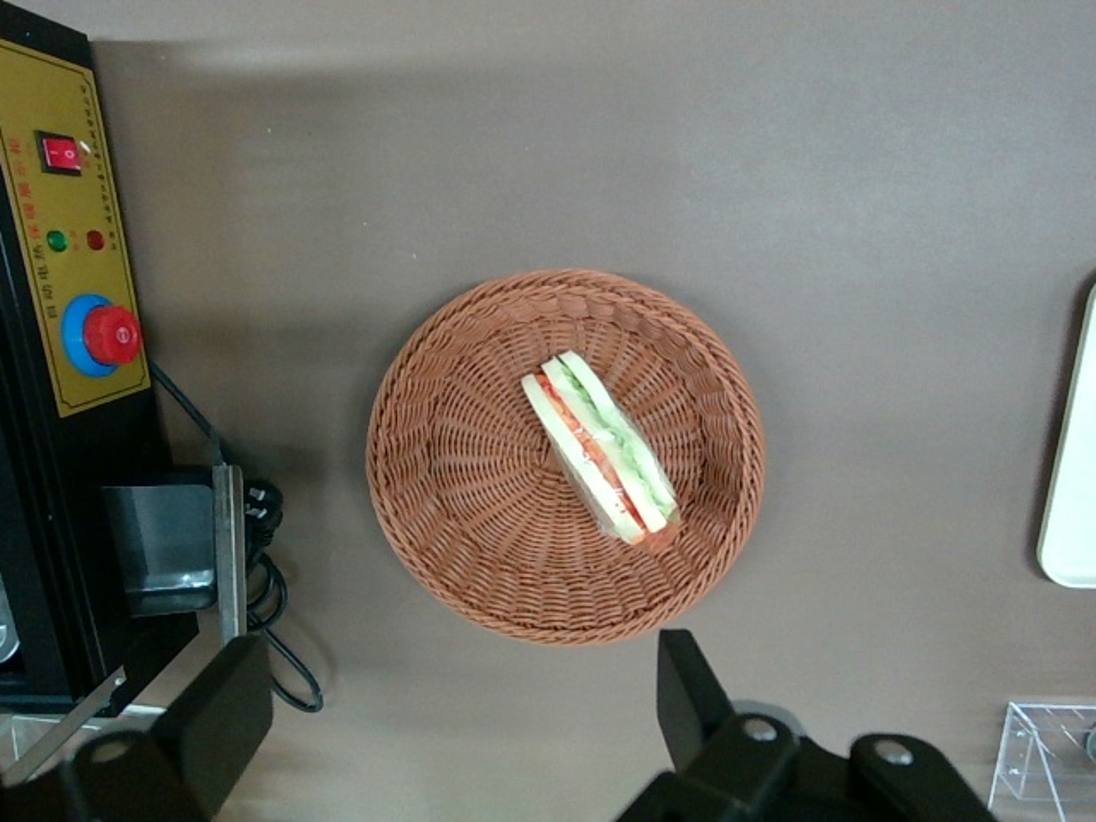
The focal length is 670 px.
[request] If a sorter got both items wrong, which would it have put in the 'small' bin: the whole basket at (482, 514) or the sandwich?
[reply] The whole basket.
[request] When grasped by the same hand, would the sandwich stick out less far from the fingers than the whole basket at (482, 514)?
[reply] Yes.
